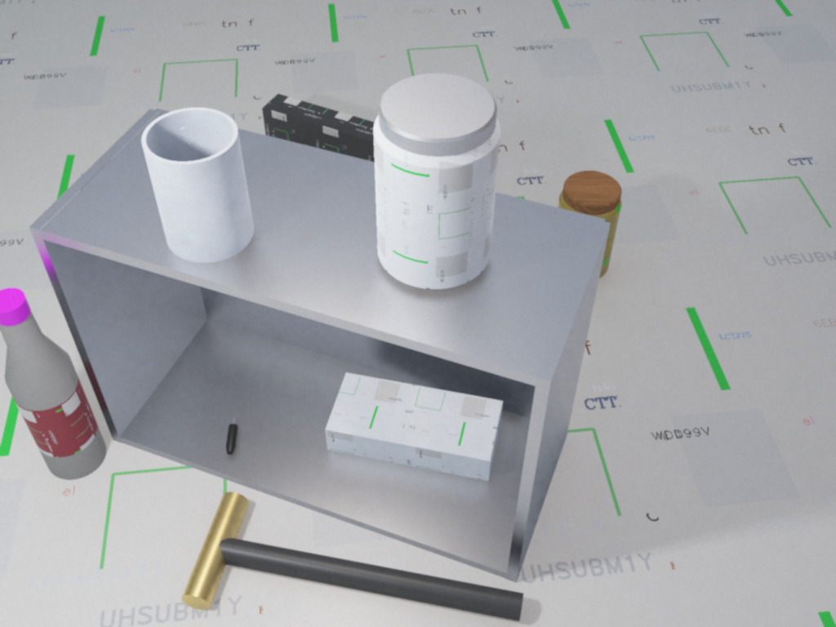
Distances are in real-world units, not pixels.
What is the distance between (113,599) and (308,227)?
0.40 metres

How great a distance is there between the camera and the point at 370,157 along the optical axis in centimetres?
120.2

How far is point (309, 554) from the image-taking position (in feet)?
2.84

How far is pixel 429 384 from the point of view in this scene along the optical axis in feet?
3.33

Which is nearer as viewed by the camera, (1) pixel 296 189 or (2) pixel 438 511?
(1) pixel 296 189

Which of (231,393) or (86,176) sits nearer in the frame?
(86,176)

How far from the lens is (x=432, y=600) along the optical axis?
842 mm

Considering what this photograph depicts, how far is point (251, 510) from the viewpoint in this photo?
3.031 ft

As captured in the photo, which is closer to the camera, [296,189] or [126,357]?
[296,189]

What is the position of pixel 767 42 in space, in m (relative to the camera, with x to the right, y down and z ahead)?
(0.573, -0.444, 1.533)

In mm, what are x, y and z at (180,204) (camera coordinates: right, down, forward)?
(-177, -81, 696)

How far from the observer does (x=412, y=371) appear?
1.01 m

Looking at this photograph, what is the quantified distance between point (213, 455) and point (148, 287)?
183 millimetres

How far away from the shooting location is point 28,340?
82.0cm

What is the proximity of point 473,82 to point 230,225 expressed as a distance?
21.6cm

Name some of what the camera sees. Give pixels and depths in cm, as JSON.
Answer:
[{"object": "plug", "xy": [232, 437], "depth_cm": 96.0}, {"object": "hammer", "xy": [330, 571], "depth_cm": 85.3}]

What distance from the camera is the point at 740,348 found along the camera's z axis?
107.4 cm

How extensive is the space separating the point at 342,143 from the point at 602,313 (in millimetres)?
398
